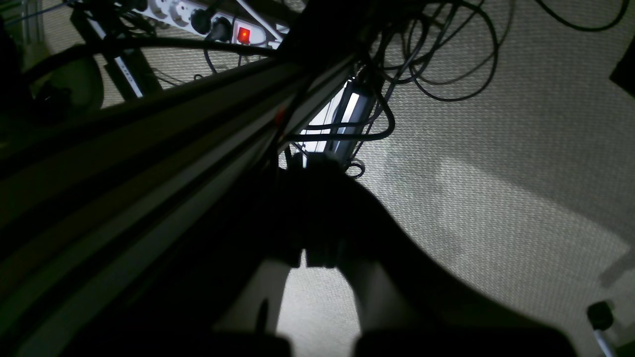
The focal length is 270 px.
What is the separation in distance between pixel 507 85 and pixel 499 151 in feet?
0.388

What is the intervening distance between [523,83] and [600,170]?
8.38 inches

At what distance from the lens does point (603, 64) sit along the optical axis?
1.336 feet

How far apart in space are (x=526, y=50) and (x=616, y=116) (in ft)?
0.611

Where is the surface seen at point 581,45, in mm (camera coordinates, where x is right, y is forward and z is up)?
(397, 403, 202)

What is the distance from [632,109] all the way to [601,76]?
0.254 ft

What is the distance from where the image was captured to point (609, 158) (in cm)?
45.8

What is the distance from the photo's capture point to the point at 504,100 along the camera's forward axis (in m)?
0.462

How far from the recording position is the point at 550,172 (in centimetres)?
49.0

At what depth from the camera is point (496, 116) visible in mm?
475

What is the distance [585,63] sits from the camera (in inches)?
16.22

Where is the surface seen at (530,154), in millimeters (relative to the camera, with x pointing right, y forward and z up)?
(383, 487, 43)

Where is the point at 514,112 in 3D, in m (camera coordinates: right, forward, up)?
(0.338, 0.464, 0.115)

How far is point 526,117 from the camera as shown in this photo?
46.3cm

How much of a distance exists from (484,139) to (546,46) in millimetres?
161

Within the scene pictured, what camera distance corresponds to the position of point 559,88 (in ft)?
1.424

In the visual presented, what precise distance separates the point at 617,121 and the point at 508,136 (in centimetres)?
15.6

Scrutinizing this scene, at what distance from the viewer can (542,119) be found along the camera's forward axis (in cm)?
45.8
